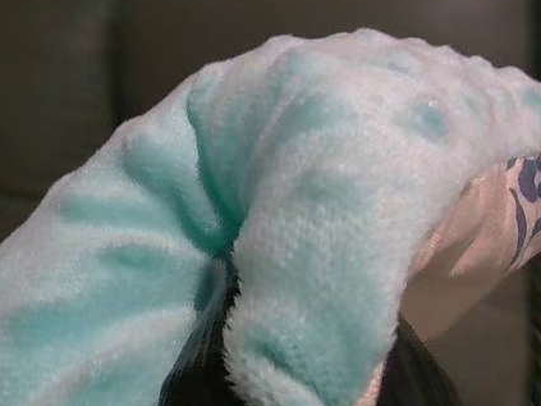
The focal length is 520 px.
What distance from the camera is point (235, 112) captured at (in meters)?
0.11

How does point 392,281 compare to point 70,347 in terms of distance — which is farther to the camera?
point 70,347

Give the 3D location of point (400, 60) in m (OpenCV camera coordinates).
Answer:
(0.029, -0.032, 0.119)

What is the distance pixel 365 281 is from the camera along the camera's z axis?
2.40 inches

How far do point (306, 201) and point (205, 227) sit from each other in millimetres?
44

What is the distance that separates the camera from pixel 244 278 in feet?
0.22

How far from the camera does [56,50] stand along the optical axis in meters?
0.76

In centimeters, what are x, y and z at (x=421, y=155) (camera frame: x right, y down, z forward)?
(2.2, -0.7, 7.8)

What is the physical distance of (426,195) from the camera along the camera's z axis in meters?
0.07

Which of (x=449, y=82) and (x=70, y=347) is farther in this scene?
(x=449, y=82)

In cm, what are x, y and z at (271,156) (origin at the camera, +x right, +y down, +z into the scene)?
(0.0, -0.7, 8.2)

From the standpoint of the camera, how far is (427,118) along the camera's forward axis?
0.09 m

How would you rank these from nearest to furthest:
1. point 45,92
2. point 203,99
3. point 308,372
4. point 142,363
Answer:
point 308,372
point 142,363
point 203,99
point 45,92

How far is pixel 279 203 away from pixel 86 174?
6.5cm

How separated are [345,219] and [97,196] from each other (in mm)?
67

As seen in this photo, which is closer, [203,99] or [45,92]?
[203,99]

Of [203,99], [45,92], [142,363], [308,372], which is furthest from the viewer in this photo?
[45,92]

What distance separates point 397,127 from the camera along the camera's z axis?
79mm

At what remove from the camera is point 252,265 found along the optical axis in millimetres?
66

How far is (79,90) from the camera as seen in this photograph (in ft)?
2.49

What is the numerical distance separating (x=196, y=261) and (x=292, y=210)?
0.04 m
